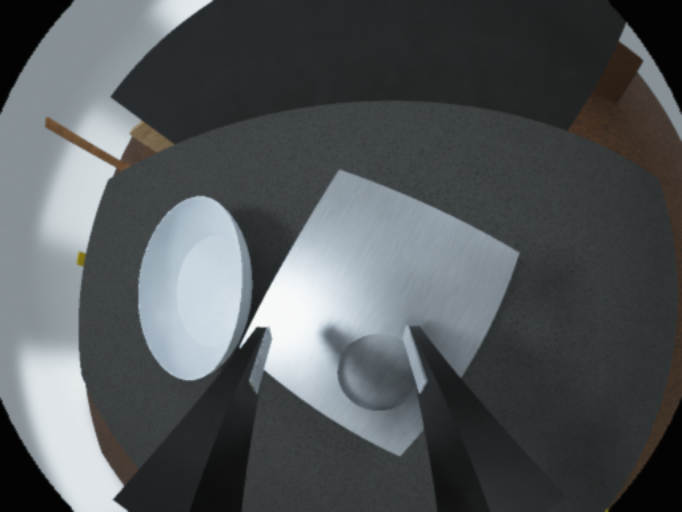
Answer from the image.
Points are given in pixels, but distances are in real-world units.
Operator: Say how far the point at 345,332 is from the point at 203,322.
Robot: 6.6 in.
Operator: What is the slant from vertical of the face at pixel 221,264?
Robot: 90 deg.
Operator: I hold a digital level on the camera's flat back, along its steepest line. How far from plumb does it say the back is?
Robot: 70 deg.
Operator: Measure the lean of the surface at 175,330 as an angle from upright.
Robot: 44 deg.
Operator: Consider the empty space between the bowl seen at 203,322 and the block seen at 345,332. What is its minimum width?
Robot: 0.2 in.
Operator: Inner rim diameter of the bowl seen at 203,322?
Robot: 6.7 in.
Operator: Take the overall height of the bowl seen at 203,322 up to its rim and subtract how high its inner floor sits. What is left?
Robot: 1.7 in.
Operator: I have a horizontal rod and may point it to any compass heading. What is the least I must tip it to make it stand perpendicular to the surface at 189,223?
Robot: 36 deg.
